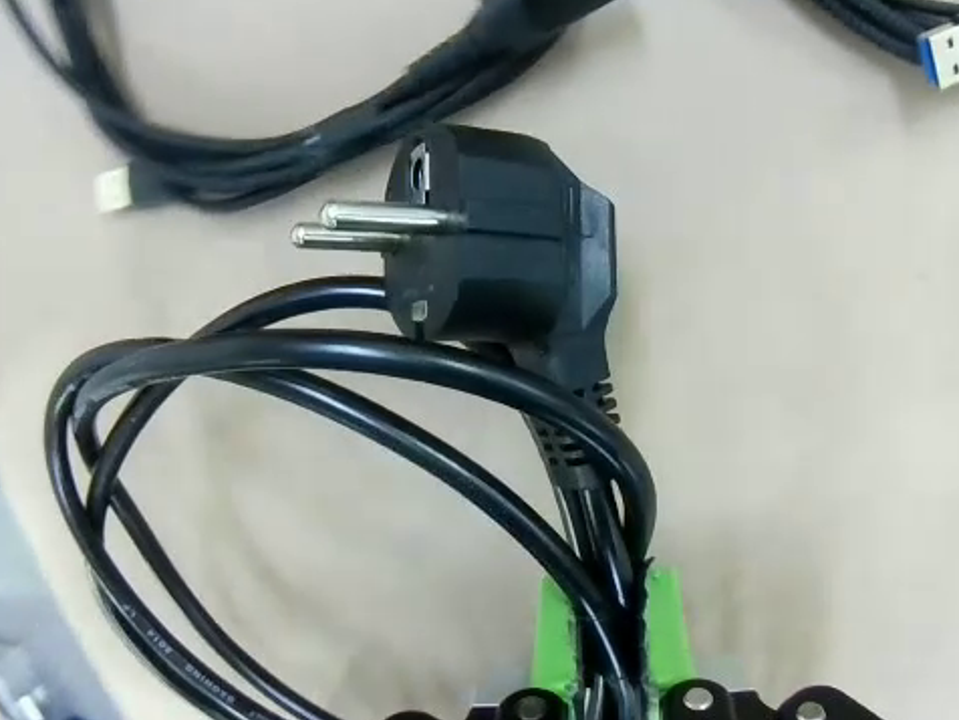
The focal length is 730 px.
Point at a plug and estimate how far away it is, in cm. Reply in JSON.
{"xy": [498, 247], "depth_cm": 10.9}
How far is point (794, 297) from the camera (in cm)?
16.9
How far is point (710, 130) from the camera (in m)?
0.159
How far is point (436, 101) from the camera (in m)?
0.161
